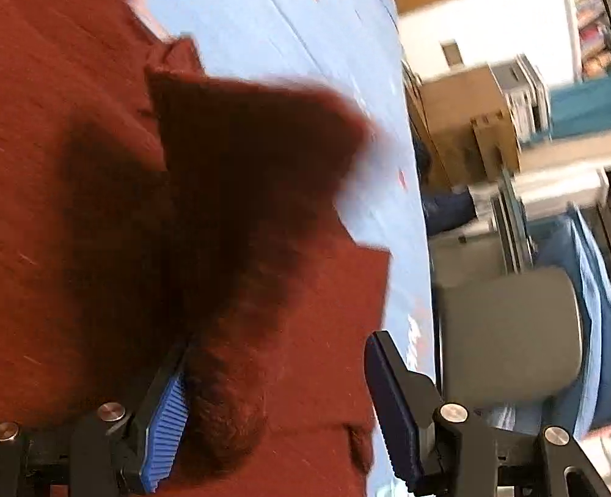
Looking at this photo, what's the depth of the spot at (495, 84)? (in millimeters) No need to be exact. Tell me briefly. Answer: That's 1559 millimeters.
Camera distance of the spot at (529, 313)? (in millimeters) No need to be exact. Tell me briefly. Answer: Roughly 940 millimeters.
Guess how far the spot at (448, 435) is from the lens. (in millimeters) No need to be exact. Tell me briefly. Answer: Depth: 72 millimeters.
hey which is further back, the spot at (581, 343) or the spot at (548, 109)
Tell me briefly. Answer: the spot at (548, 109)
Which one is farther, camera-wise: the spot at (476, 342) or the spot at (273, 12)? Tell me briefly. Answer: The spot at (476, 342) is the farther one.
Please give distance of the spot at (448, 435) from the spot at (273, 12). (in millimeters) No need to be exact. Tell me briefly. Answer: approx 488 millimeters
